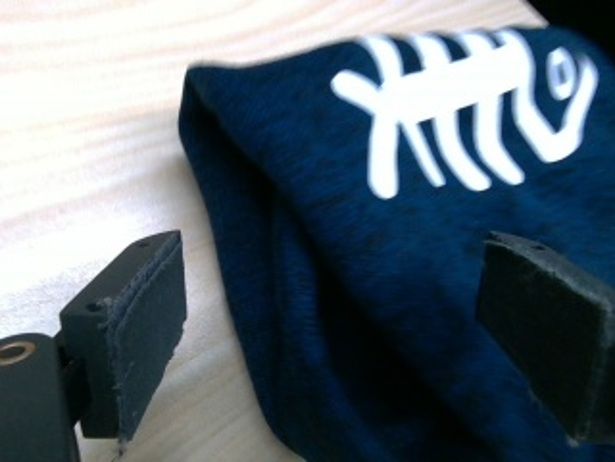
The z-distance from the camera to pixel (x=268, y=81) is 11 cm.
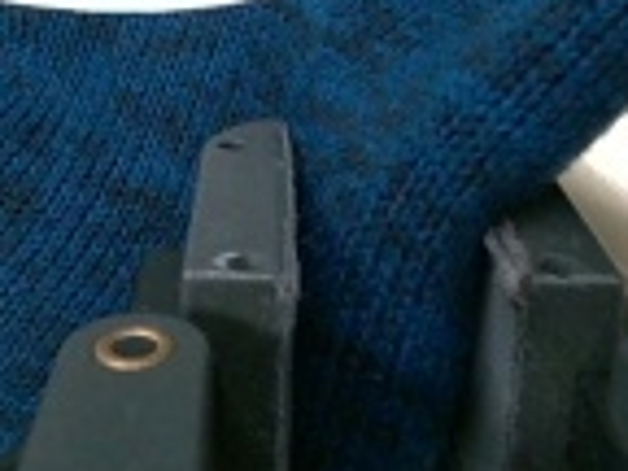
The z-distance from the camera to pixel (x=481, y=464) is 9 cm.
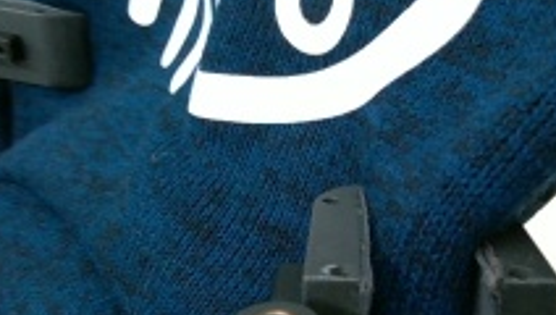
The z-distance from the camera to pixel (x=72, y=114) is 20 cm.
